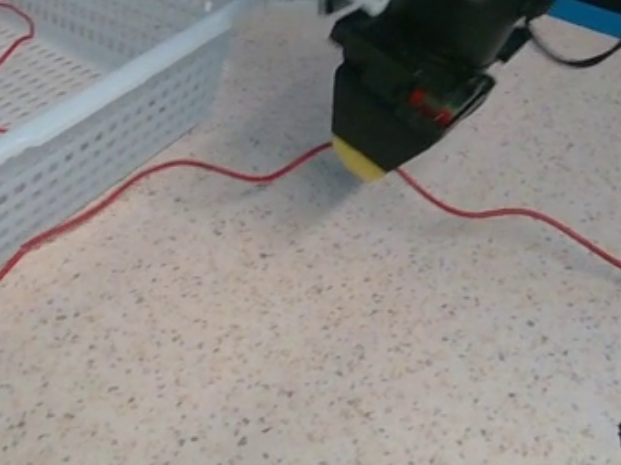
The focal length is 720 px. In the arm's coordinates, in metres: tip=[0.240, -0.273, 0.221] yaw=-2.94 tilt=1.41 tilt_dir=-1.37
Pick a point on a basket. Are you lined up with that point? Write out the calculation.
Basket: pixel (132, 6)
Spot straight below the gripper: below the image
Error right in the image ≈ -0.100 m
Error up in the image ≈ 0.404 m
Image right, in the arm's axes = (cos(yaw), sin(yaw)) = (cos(-2.94), sin(-2.94)) = (-0.980, -0.200)
Image up, in the arm's axes = (-sin(yaw), cos(yaw)) = (0.200, -0.980)
Move = error right × image right + error up × image up = -0.100 × (-0.980, -0.200) + 0.404 × (0.200, -0.980) = (0.179, -0.376) m
Goal = tip + move = (0.240, -0.273) + (0.179, -0.376) = (0.419, -0.649) m
Distance to move = √(0.179² + (-0.376)²) = 0.416 m
Lined up (within 0.02 m)? 0.416 ≥ 0.02, so no
